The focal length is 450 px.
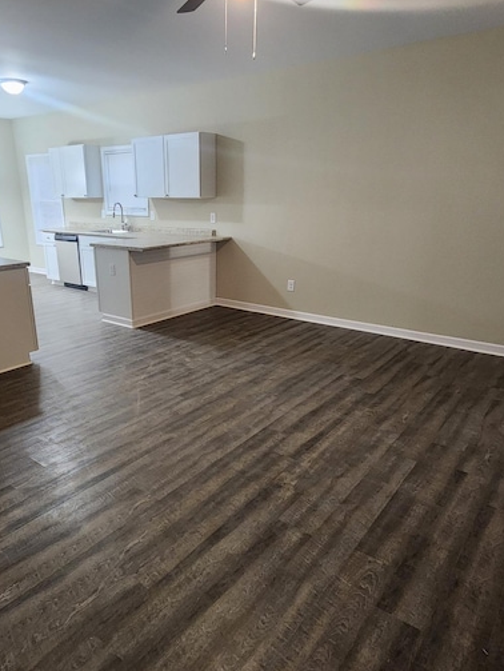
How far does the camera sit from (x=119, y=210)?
6.81 metres

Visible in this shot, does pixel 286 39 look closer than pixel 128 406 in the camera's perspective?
No

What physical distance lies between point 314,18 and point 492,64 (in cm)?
156

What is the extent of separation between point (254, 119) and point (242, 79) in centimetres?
45

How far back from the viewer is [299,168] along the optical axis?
16.7ft

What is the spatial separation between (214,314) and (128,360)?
5.98 feet

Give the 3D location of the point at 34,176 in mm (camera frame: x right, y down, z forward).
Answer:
(-3826, -2741, 7547)

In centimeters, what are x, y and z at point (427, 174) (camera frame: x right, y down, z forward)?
(157, -147, 443)

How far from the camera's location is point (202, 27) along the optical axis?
3.57m

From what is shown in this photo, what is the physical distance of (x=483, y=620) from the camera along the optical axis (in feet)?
5.54

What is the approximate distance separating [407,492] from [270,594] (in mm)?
992

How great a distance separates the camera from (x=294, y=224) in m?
5.24

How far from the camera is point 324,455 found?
8.74 ft

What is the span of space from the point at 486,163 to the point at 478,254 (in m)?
0.76

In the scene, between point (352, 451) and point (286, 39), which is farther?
point (286, 39)

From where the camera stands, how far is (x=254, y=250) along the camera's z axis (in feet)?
18.3

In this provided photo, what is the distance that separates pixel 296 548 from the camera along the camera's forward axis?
194cm

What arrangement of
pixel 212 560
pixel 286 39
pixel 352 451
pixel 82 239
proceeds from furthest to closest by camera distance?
pixel 82 239
pixel 286 39
pixel 352 451
pixel 212 560

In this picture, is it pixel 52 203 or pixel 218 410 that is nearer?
pixel 218 410

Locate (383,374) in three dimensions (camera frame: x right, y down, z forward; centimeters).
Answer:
(106, 34, 390)

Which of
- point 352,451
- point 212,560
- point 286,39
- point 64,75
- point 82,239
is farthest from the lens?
point 82,239

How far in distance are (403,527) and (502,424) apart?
140 centimetres

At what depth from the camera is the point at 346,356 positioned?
429 centimetres
